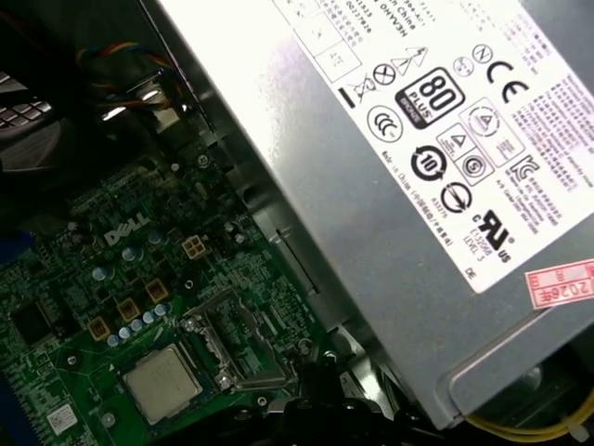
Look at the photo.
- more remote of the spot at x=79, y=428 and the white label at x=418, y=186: spot at x=79, y=428
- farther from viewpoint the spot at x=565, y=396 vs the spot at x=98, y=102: spot at x=565, y=396
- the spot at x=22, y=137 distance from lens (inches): 5.2
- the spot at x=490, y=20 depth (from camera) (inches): 2.9
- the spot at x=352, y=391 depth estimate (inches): 7.8
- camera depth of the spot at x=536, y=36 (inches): 2.8
